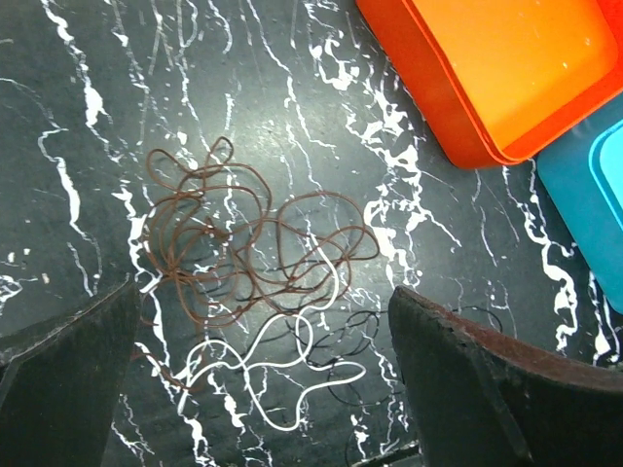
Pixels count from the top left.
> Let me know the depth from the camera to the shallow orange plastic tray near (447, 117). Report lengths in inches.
13
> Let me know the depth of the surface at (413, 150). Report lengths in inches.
14
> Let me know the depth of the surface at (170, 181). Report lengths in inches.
12
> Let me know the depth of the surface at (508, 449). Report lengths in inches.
3
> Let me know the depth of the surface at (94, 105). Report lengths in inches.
12
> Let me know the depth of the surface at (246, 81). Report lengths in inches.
13
